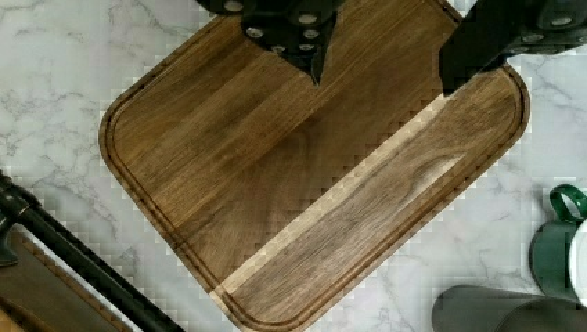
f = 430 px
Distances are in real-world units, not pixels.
A straight line from the spot at (360, 287) to the spot at (139, 144) would be 27.7cm long.
Out of the spot at (25, 61) and the handle at (83, 266), the one further from the camera is the spot at (25, 61).
The flat dark wooden tray at (291, 180) appears at a camera distance of 44.6cm.
In this image, the depth of the spot at (360, 287) is roughly 44.3cm.
